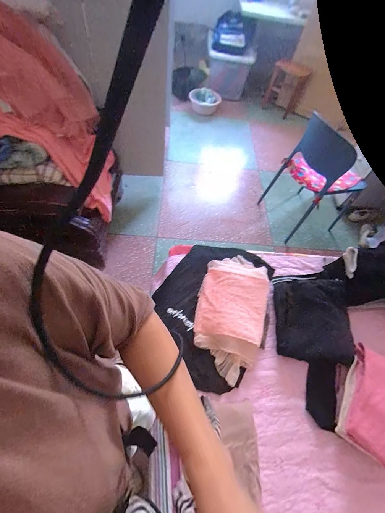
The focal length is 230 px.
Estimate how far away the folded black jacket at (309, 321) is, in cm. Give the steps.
Edges: (309, 278), (309, 363)
Real size ≈ 31.9 cm
Apparent size = 363 - 278 = 85 px
Depth = focal length · real size / apparent size = 230 · 31.9 / 85 = 86.3 cm
